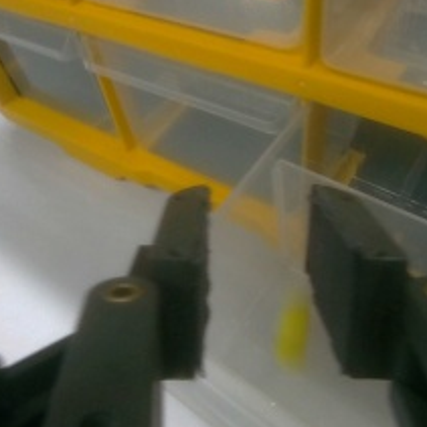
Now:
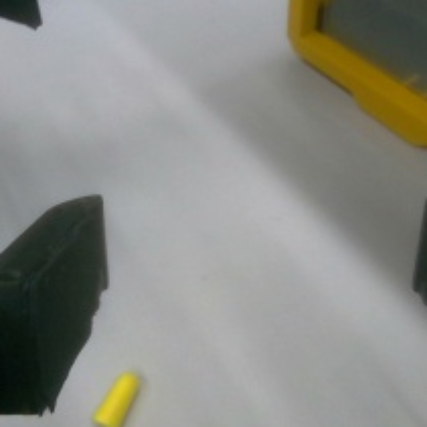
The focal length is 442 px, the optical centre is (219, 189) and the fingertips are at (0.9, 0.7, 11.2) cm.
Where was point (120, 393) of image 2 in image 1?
out of view
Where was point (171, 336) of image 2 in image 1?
out of view
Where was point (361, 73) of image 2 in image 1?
[57, 127]
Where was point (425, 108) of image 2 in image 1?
[108, 145]
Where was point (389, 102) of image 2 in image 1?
[81, 148]
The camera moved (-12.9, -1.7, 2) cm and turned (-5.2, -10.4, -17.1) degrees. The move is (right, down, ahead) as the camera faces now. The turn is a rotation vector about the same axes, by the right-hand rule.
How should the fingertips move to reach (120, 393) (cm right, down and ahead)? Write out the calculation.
Match in image 1: out of view, so can't triangulate
Depth by eye ≈ 19.3 cm
Right of the camera = (x - centre x) × depth / focal length = (120 - 219) × 19.3 / 442 = -4.3 cm
Down from the camera = (y - centre y) × depth / focal length = (393 - 189) × 19.3 / 442 = 8.9 cm
From the fingertips = (right, down, depth) - fingertips = (-4.3, 8.9, 19.3) - (0.9, 0.7, 11.2) = (-5.2, 8.2, 8.1) cm
If I closed now, would that point be between the fingertips? no
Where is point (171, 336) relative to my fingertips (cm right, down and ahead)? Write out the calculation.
Match in image 1: out of view, so can't triangulate
Depth by eye ≈ 21.8 cm
Right of the camera = (x - centre x) × depth / focal length = (171 - 219) × 21.8 / 442 = -2.4 cm
Down from the camera = (y - centre y) × depth / focal length = (336 - 189) × 21.8 / 442 = 7.3 cm
From the fingertips = (right, down, depth) - fingertips = (-2.4, 7.3, 21.8) - (0.9, 0.7, 11.2) = (-3.3, 6.6, 10.6) cm
If I closed now, would that point be between the fingertips? no
